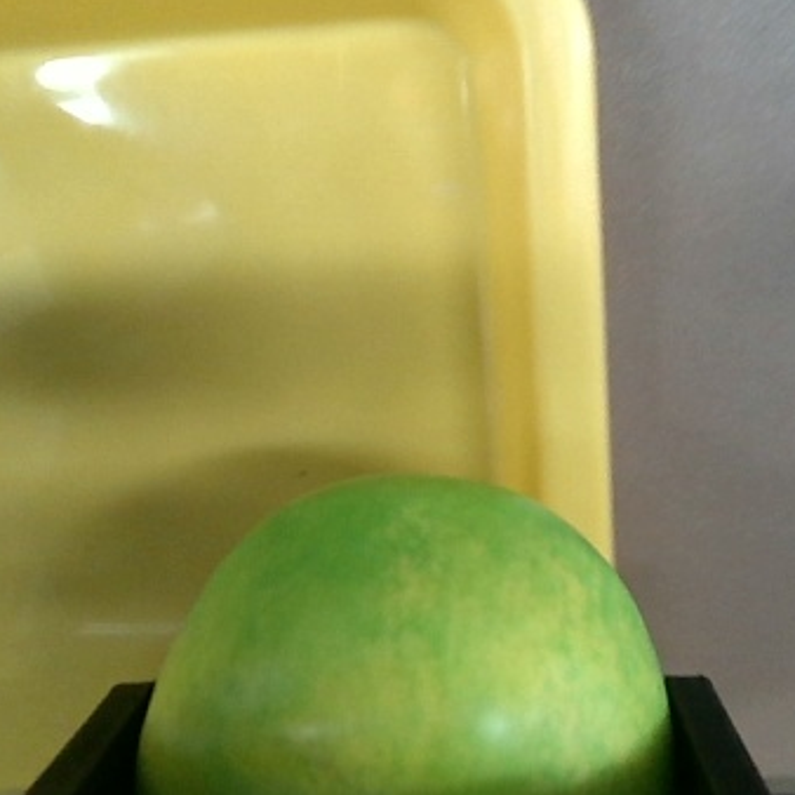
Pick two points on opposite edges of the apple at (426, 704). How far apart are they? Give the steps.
Physical size: about 7.4 cm
Opposite edges: (149, 704), (669, 704)
Size in the image = 669 - 149 = 520 px
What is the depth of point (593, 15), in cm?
19.3
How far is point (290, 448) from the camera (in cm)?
21.2
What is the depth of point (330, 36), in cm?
18.9
